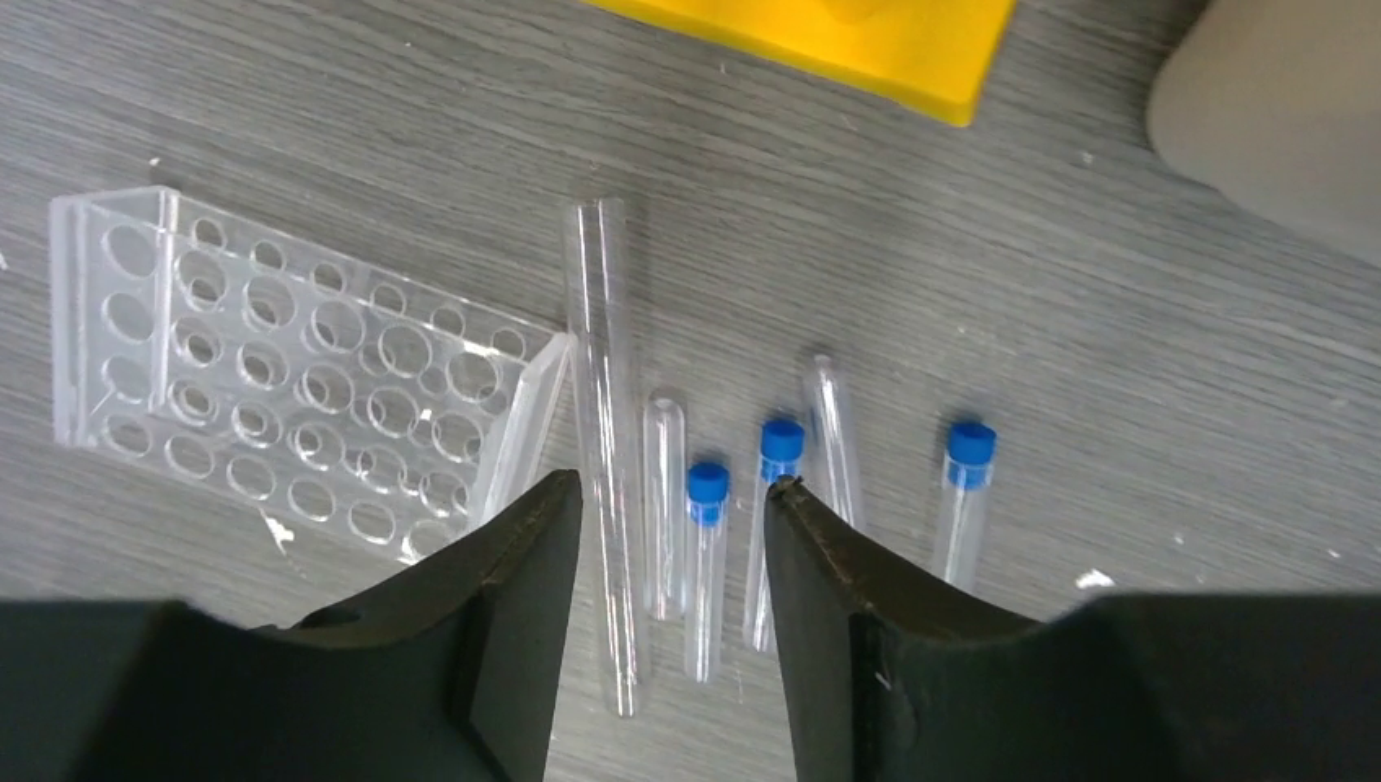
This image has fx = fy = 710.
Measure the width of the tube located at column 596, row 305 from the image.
1.9 cm.

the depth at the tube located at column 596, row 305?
20.9 cm.

